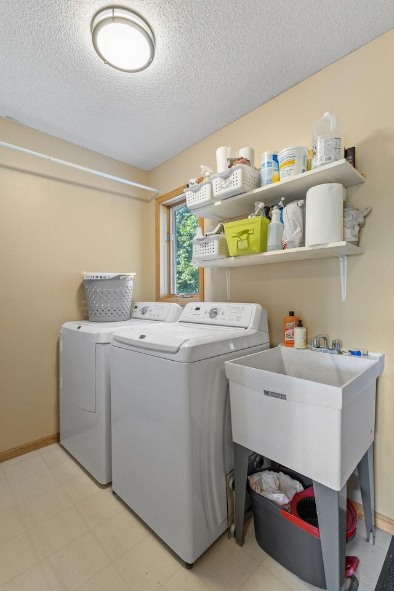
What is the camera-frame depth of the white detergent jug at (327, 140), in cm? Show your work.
Edges: (327, 111), (327, 164)
Real size across the line of sight ≈ 24.8 cm
Size in pixels = 164 - 111 = 53 px
Focal length ≈ 270 px
Distance = focal length * real size / size in pixels = 270 * 24.8 / 53 = 126.3 cm
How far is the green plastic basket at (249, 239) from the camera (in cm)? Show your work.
Edges: (224, 233), (267, 233)
Real size across the line of sight ≈ 25.2 cm
Size in pixels = 267 - 224 = 43 px
Distance = focal length * real size / size in pixels = 270 * 25.2 / 43 = 158.2 cm
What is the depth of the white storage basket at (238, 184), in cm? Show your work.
Edges: (212, 188), (259, 173)
Real size across the line of sight ≈ 29.3 cm
Size in pixels = sqrt((259 - 212)^2 + (188 - 173)^2) = 49 px
Distance = focal length * real size / size in pixels = 270 * 29.3 / 49 = 161.4 cm
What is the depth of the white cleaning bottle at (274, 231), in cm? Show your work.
Edges: (276, 205), (274, 251)
Real size across the line of sight ≈ 25.7 cm
Size in pixels = sqrt((276 - 274)^2 + (251 - 205)^2) = 46 px
Distance = focal length * real size / size in pixels = 270 * 25.7 / 46 = 150.8 cm
